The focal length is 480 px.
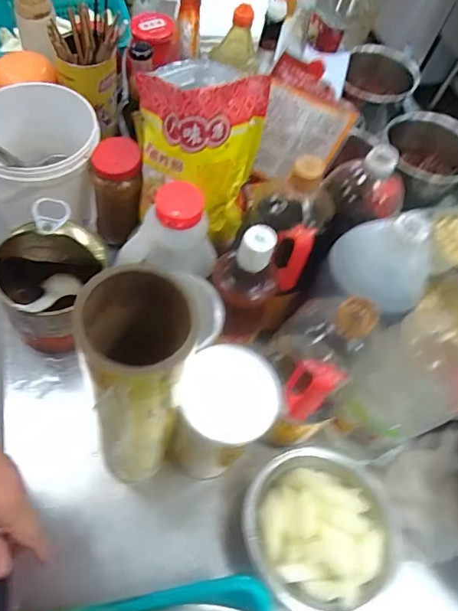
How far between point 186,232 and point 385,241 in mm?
216

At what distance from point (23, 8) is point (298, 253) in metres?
0.63

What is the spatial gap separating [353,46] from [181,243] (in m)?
0.73

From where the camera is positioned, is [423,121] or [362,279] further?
[423,121]

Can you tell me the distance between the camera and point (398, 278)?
54.1 cm

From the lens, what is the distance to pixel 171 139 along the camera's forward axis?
589 millimetres

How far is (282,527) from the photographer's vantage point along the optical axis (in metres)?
0.59

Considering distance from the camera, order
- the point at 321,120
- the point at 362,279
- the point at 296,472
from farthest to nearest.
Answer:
the point at 321,120
the point at 296,472
the point at 362,279

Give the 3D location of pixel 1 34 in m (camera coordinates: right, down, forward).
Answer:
(-0.489, -0.583, 0.946)

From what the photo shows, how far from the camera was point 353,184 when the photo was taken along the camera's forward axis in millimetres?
642

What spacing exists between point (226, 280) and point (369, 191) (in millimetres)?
226

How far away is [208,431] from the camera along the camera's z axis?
1.555 feet

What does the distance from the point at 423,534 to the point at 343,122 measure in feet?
1.84

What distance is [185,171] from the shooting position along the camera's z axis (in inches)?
23.67

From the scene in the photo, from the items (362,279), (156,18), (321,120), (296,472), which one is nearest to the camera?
(362,279)

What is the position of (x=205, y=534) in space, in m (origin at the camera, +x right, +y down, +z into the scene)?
(-0.033, 0.279, 0.605)

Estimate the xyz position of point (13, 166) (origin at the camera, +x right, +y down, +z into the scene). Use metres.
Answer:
(-0.294, -0.189, 0.611)

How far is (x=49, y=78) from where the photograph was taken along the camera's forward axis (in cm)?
77.3

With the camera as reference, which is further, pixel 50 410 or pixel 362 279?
pixel 50 410

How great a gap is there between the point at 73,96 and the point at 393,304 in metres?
0.56

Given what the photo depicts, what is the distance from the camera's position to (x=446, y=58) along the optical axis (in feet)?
7.42

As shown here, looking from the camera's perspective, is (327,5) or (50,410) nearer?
(50,410)

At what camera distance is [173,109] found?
56.3 centimetres
